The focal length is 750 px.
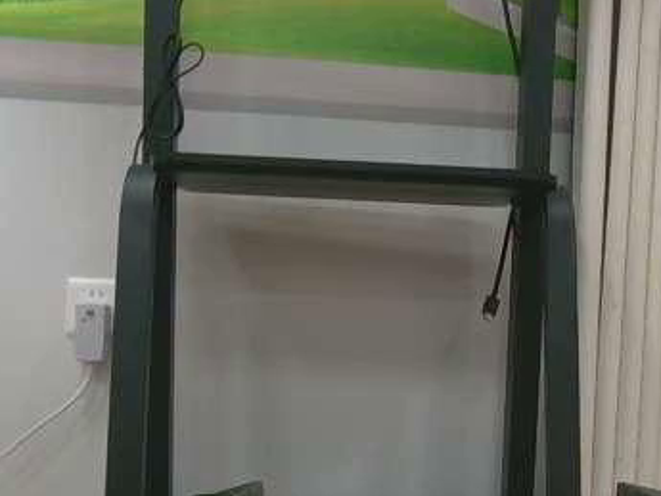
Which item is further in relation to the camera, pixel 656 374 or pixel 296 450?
pixel 296 450

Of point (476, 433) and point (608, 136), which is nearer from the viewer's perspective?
point (608, 136)

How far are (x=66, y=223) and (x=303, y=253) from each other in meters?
0.35

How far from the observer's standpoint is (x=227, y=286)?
46.42 inches

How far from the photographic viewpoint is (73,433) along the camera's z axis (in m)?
1.16

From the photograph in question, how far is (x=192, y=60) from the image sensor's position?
118.0cm

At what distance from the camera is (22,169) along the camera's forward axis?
3.799ft

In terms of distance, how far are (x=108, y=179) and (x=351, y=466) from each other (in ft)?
1.90

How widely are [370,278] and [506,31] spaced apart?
45.3 centimetres

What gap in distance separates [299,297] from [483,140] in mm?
388

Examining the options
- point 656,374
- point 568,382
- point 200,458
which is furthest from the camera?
point 200,458

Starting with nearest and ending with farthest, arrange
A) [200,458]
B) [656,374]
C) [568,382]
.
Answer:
[568,382] < [656,374] < [200,458]

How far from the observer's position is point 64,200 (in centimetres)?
116.2

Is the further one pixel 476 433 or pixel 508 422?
pixel 476 433

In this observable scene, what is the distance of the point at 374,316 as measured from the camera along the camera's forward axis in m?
1.20

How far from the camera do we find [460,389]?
1.21 meters

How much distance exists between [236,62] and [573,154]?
53.3cm

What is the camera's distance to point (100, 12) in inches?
46.07

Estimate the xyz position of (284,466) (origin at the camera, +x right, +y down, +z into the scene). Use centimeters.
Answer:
(-7.3, 34.9, 117.9)

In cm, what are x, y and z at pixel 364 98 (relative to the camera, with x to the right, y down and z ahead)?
(5.6, -23.0, 119.9)

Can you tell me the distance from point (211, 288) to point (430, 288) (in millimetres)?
343

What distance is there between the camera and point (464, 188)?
92.1 cm

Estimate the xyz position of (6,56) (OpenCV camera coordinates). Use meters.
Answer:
(-0.462, -0.272, 1.158)
